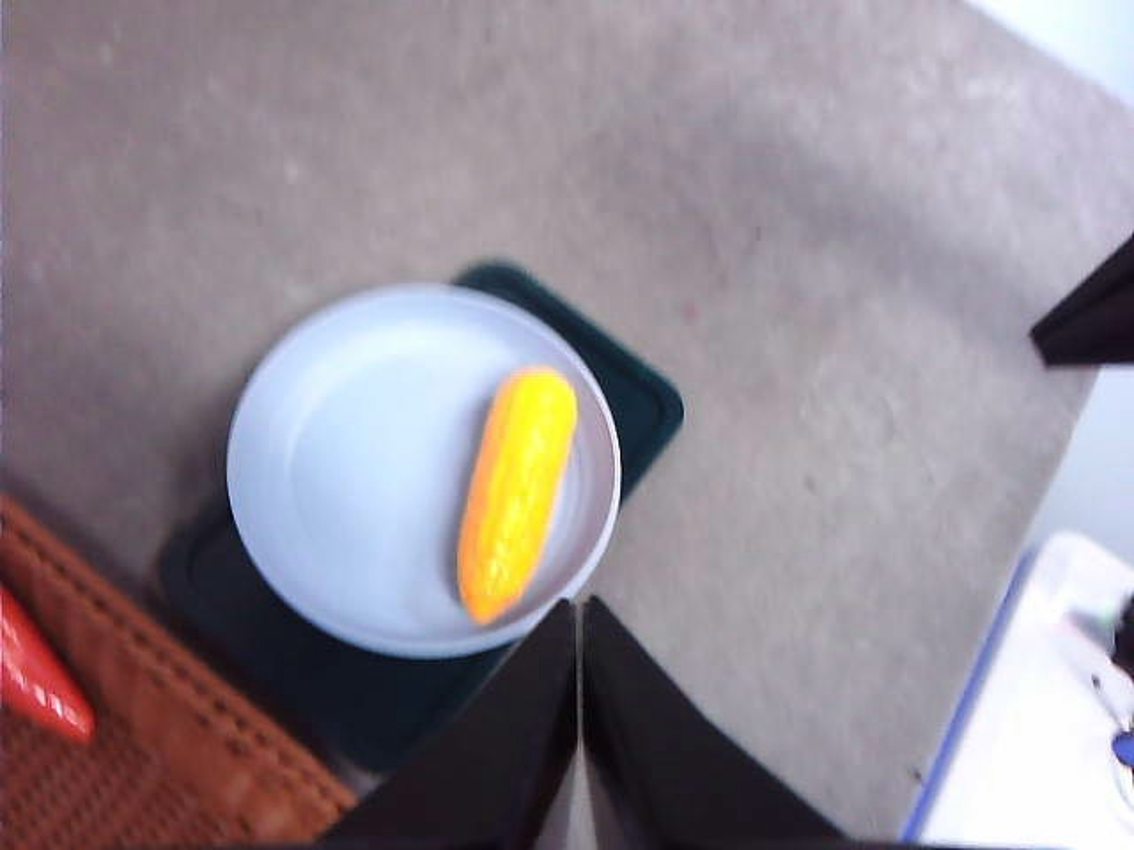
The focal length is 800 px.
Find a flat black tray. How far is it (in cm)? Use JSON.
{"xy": [636, 399], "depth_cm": 49.8}
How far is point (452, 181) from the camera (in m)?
0.553
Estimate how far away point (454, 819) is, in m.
0.069
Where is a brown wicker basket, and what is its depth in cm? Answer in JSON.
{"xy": [160, 744], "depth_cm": 35.4}
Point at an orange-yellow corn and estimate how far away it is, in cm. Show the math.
Pixel: (514, 489)
Edges: (478, 621), (547, 368)
Apparent size = √((547 − 478)² + (621 − 368)²) = 262 px
Physical size ≈ 14.5 cm
Depth = focal length × physical size / apparent size = 800 × 14.5 / 262 = 44.3 cm
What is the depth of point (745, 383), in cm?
52.2
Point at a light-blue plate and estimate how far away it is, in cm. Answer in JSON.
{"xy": [339, 479], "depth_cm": 44.2}
